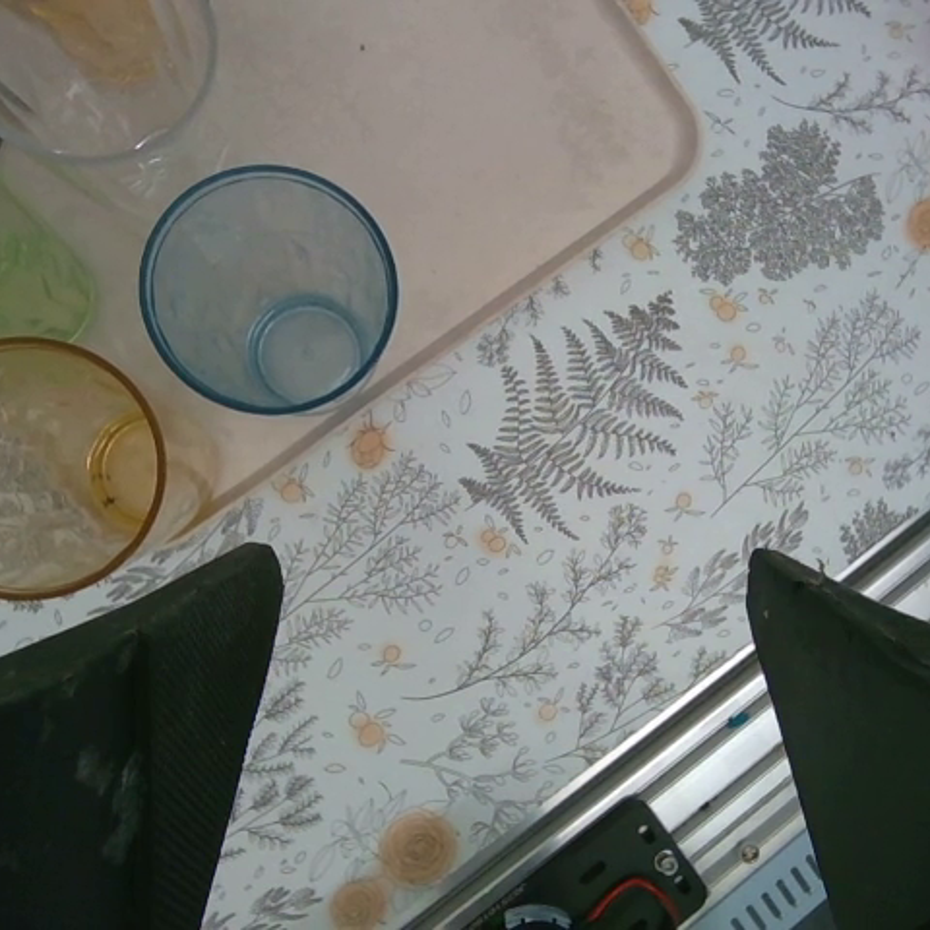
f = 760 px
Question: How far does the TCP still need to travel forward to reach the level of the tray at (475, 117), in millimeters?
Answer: 321 millimeters

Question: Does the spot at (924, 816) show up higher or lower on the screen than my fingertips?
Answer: lower

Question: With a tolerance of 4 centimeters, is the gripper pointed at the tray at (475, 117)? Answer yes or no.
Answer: no

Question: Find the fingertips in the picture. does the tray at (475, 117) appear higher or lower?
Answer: higher

